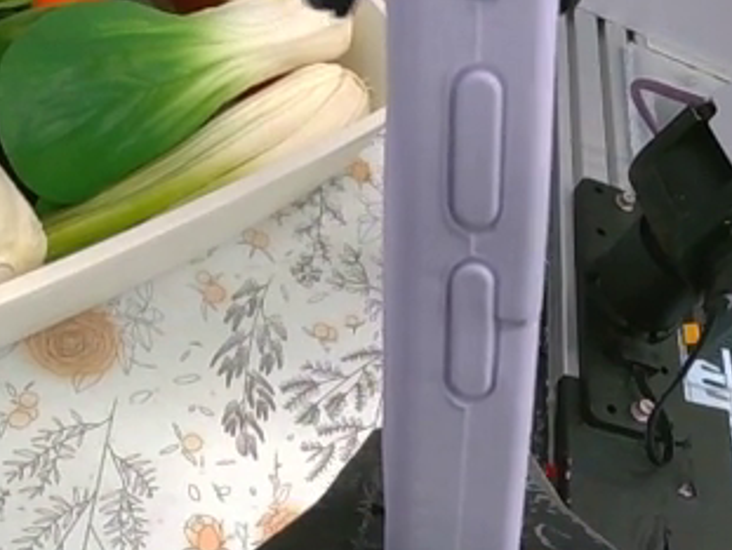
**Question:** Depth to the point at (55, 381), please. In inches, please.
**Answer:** 17.4 in.

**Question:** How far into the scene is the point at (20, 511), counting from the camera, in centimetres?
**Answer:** 40.3 cm.

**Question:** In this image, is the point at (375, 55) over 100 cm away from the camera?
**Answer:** Nope.

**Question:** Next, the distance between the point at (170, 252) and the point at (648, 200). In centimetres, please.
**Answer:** 26.0 cm.

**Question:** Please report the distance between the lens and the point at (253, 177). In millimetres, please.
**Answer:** 446 mm.

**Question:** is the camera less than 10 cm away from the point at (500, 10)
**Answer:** Yep.

